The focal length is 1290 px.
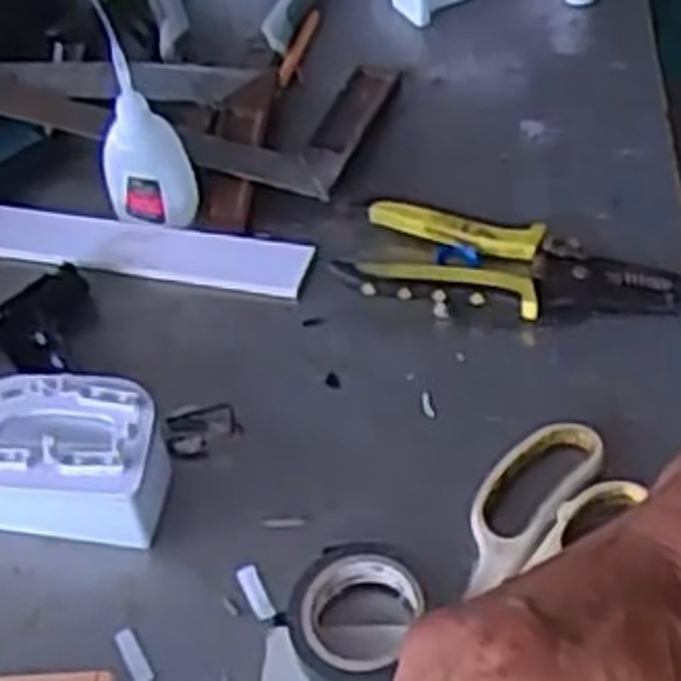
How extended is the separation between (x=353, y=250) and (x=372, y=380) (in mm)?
82

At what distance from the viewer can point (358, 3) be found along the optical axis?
2.593 ft

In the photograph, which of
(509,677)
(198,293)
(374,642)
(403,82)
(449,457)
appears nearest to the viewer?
(509,677)

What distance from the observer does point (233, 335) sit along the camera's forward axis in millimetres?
633

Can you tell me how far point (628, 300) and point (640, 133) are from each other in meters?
0.122

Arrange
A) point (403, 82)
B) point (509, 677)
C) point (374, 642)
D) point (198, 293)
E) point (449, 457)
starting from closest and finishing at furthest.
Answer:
point (509, 677) < point (374, 642) < point (449, 457) < point (198, 293) < point (403, 82)

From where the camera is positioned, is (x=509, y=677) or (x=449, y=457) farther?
(x=449, y=457)

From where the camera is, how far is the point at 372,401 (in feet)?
1.987

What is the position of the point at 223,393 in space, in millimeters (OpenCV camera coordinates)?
(-54, 24, 611)

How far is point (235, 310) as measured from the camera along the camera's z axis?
64.3 cm

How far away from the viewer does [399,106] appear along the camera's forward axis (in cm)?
72.4

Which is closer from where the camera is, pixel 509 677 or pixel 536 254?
pixel 509 677

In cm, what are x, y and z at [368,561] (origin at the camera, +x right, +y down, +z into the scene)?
(1.2, 9.0, 53.7)

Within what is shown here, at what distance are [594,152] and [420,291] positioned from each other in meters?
0.144

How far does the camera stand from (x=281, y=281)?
64.9 cm

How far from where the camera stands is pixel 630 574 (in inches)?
12.39

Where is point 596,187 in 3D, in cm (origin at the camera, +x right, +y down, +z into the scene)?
(13.6, -8.0, 66.8)

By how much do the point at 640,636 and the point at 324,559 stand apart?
249 millimetres

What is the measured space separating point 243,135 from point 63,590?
26.0cm

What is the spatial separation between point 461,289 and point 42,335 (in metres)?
0.202

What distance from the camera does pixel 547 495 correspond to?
0.558 m

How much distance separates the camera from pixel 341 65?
73.5 centimetres

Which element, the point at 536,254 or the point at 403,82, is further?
the point at 403,82
